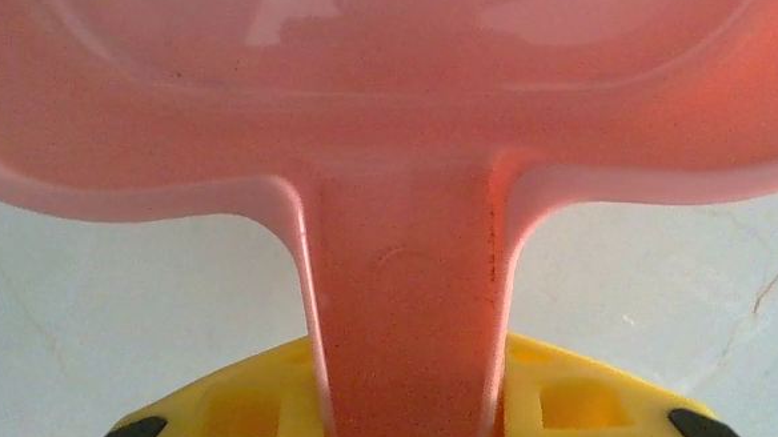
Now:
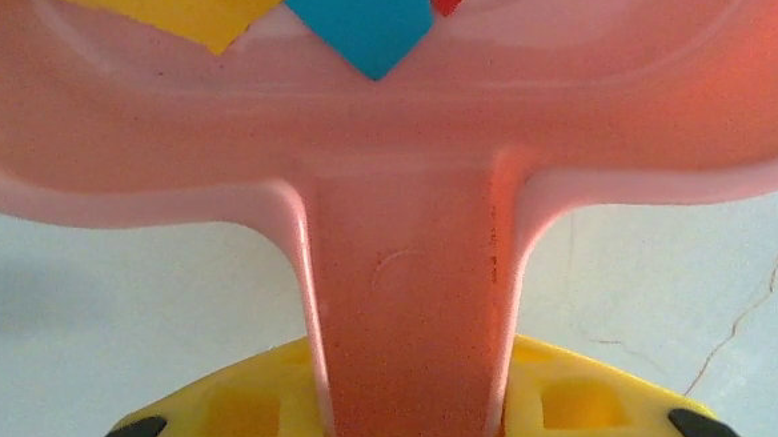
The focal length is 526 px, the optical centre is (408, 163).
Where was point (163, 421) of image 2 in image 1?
on the gripper
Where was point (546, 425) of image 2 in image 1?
on the gripper
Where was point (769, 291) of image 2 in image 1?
out of view
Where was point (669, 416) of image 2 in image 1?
on the gripper
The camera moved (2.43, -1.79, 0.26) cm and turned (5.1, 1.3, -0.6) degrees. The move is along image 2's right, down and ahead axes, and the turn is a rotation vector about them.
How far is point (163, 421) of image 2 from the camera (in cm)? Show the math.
Same point in image 1: it moves with the camera, so can't triangulate
Estimated depth ≈ 6.5 cm
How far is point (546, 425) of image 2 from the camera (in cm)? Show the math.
Same point in image 1: it moves with the camera, so can't triangulate
Estimated depth ≈ 6.9 cm
